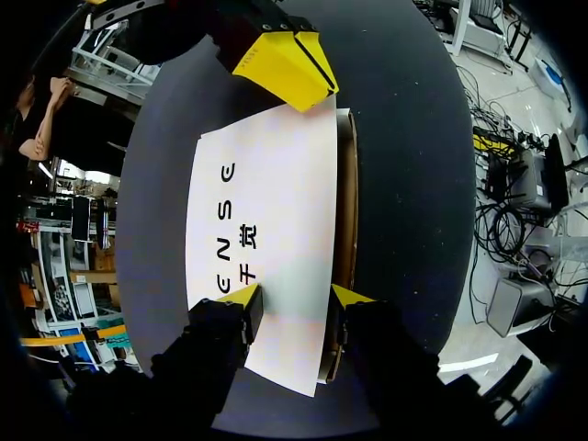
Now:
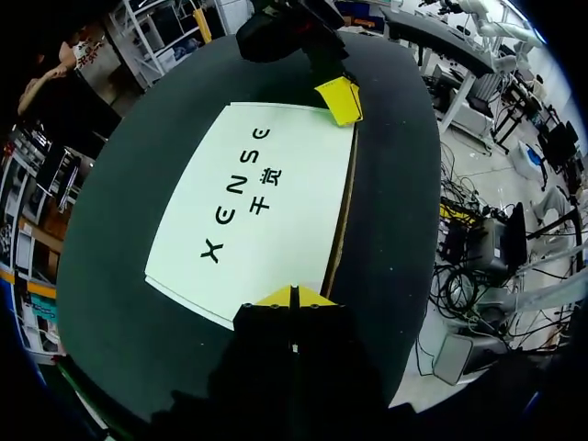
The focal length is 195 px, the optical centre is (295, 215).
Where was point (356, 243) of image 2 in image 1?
[374, 272]
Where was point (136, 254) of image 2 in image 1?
[181, 298]
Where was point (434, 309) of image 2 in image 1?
[484, 253]
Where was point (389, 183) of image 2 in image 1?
[409, 186]
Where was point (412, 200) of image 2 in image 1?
[440, 204]
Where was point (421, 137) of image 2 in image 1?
[442, 101]
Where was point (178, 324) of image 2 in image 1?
hidden
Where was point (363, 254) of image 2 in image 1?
[383, 283]
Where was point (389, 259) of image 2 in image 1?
[412, 284]
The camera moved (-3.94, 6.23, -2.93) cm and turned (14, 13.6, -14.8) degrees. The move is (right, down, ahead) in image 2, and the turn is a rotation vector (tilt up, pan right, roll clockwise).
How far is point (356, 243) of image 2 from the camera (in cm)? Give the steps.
Match in image 1: (374, 272)
Lens distortion: too large to triangulate
Depth ≈ 15.7 cm
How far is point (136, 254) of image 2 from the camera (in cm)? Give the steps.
Match in image 1: (181, 298)
Lens distortion: too large to triangulate
Depth ≈ 17.3 cm
